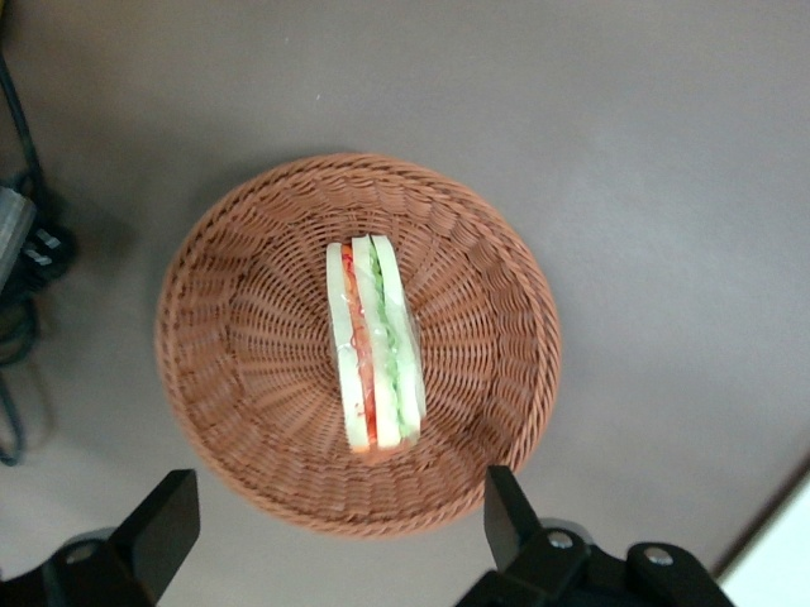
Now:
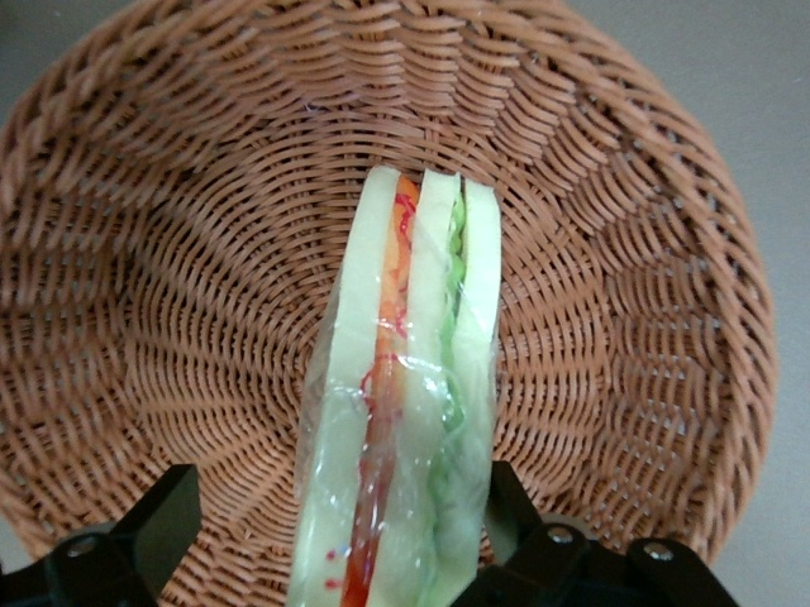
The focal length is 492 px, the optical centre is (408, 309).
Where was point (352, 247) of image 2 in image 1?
[329, 286]
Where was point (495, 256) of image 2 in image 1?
[393, 269]
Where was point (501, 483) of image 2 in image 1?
on the gripper
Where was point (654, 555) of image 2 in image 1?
on the gripper
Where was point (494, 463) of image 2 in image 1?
on the gripper
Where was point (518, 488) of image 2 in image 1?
on the gripper
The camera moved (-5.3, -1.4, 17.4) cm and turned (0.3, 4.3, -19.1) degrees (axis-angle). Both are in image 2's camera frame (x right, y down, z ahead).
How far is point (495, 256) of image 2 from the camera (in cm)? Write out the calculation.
In image 1: (393, 269)
Lens distortion: small
Without the rotation = (393, 269) rotated by (-0.3, -4.3, 19.1) degrees = (370, 263)
Disparity in x = 370 − 495 = -125 px
Pixels from centre = 370 − 408 = -38 px
Depth = (focal length × move right − pixels from centre × move ahead) ÷ disparity = (492 × (-5.3) − (-38) × 17.4) ÷ (-125) = (-2607.6 − (-661.2)) ÷ (-125) = -1946.4 ÷ (-125) = 15.6 cm
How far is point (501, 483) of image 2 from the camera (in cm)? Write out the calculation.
In image 1: it moves with the camera, so can't triangulate
Depth ≈ 13.4 cm
